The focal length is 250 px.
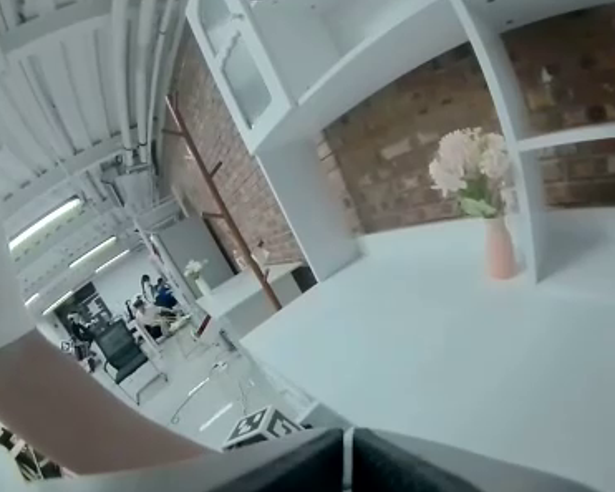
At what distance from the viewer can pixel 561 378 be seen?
6.92 inches

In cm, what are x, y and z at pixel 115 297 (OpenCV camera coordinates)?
(-391.6, 83.0, 450.3)

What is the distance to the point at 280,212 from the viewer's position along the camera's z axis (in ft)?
5.140

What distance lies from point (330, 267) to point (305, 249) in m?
0.124

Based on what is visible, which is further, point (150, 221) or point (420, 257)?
point (150, 221)

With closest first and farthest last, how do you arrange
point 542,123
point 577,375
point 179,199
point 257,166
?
point 577,375, point 542,123, point 257,166, point 179,199

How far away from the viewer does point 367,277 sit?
2.537 feet

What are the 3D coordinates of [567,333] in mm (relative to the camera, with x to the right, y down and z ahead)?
(359, 101, 222)

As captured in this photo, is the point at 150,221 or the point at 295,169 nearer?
the point at 295,169

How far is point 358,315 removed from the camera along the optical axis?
570 mm

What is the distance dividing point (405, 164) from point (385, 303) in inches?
19.41

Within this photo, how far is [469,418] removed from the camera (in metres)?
0.205

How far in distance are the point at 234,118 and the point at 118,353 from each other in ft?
10.960

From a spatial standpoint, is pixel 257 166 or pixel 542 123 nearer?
pixel 542 123

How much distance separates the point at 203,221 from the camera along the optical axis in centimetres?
281.3

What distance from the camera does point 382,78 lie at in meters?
0.604

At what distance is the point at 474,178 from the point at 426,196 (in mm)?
446

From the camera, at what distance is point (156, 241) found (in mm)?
2541

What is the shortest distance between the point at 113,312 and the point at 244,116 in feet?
17.760

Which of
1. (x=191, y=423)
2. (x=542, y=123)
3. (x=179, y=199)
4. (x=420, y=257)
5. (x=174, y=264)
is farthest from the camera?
(x=179, y=199)

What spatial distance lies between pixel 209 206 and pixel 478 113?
8.174ft

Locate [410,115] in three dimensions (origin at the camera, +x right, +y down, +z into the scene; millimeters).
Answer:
(292, -408, 708)

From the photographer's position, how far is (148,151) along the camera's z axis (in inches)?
114.78
